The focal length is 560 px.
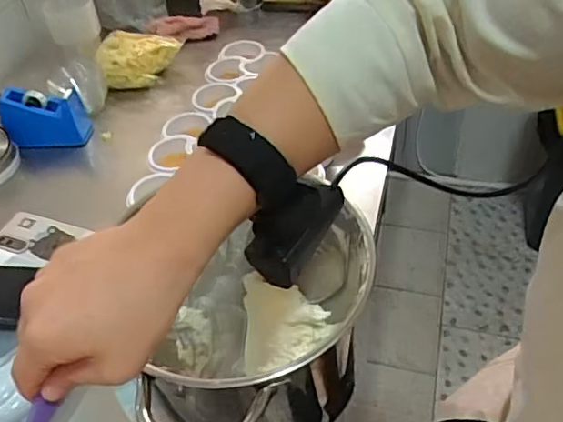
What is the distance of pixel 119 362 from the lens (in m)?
0.285

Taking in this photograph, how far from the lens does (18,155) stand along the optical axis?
2.966 ft

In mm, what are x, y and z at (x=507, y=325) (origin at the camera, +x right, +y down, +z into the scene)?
(584, 297, 1497)

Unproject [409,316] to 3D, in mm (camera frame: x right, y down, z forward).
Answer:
(339, 281, 1511)

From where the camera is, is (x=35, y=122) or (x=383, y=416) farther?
(x=383, y=416)

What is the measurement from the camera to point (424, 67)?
1.061ft

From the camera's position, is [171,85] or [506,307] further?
[506,307]

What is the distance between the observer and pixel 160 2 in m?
1.207

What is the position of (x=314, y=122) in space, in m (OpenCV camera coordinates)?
(0.018, -0.050, 0.319)

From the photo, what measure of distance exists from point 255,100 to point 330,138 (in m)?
0.049

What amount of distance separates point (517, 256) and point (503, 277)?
0.087 m

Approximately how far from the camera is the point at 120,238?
0.963 ft

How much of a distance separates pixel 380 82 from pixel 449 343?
1278 millimetres

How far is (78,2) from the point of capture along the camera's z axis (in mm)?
998

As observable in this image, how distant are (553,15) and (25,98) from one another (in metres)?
0.815

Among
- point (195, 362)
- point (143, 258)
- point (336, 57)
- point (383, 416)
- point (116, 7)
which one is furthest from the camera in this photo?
point (383, 416)

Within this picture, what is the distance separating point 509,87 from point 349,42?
3.49 inches

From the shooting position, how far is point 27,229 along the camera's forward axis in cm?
78.3

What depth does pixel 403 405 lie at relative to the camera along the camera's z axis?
135.3 cm

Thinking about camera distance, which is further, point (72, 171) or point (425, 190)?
point (425, 190)

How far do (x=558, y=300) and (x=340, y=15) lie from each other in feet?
0.631

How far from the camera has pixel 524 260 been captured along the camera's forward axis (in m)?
1.628

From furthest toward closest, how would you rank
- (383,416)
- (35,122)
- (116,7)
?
(383,416), (116,7), (35,122)
